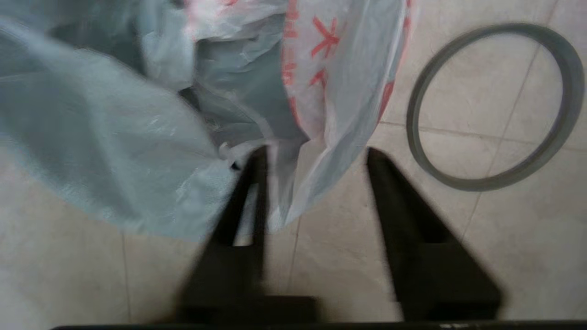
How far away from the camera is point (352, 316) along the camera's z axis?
1.937ft

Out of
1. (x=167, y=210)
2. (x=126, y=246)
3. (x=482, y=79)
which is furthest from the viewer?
(x=126, y=246)

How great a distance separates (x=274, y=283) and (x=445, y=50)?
0.485 meters

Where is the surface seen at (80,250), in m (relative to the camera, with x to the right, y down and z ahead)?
(-0.380, 0.150, 0.519)

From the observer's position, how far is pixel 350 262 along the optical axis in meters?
0.545

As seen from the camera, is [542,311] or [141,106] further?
[542,311]

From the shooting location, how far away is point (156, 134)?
0.184 metres

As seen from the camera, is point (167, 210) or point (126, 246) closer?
point (167, 210)

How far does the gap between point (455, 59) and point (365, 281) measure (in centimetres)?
41.1

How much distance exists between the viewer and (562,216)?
516 mm

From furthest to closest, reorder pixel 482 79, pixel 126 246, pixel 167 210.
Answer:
pixel 126 246
pixel 482 79
pixel 167 210

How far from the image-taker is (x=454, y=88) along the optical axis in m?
0.434

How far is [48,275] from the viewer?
54.0 cm

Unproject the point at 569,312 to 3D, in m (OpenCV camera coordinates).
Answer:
(0.546, 0.292, 0.583)

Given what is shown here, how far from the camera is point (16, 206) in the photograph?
0.487m

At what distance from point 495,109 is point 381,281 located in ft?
1.176

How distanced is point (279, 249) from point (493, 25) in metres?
0.471

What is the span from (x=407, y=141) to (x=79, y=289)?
65.2 centimetres

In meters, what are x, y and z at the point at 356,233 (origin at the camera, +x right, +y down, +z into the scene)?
(0.109, 0.119, 0.522)

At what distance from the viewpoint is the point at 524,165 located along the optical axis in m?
0.481

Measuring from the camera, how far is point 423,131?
0.458 meters

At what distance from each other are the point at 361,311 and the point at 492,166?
0.364 m

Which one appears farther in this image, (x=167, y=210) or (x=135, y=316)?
(x=135, y=316)
